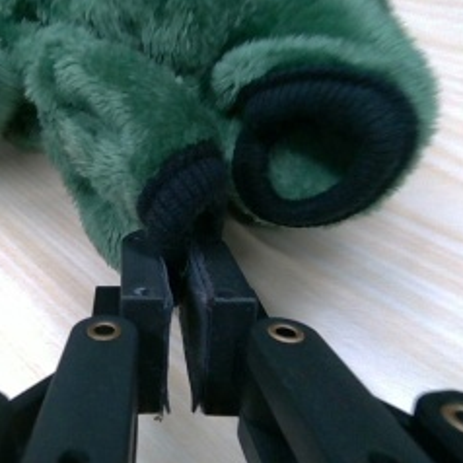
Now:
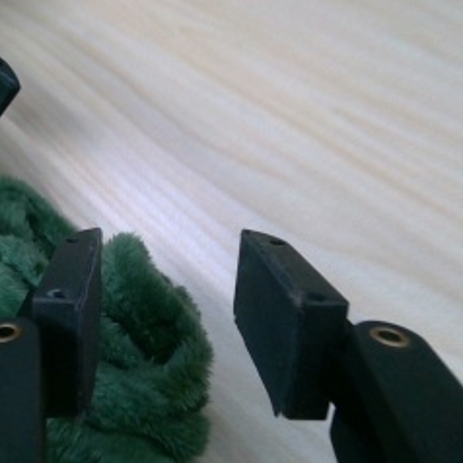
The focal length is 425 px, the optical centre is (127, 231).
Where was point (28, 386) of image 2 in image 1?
on the gripper
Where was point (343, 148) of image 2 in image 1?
out of view
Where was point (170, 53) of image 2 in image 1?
out of view
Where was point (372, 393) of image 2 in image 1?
on the gripper
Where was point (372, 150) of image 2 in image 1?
out of view
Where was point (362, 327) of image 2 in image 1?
on the gripper
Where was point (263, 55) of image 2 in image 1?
out of view
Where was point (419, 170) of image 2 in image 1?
out of view
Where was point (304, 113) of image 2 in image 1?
out of view
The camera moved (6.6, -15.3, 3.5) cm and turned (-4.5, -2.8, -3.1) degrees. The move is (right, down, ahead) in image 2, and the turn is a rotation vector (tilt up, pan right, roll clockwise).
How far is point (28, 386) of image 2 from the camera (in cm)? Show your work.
Same point in image 1: it moves with the camera, so can't triangulate
Depth by eye ≈ 5.5 cm
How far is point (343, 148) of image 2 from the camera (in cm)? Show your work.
Same point in image 1: out of view, so can't triangulate
Depth by eye ≈ 19.1 cm
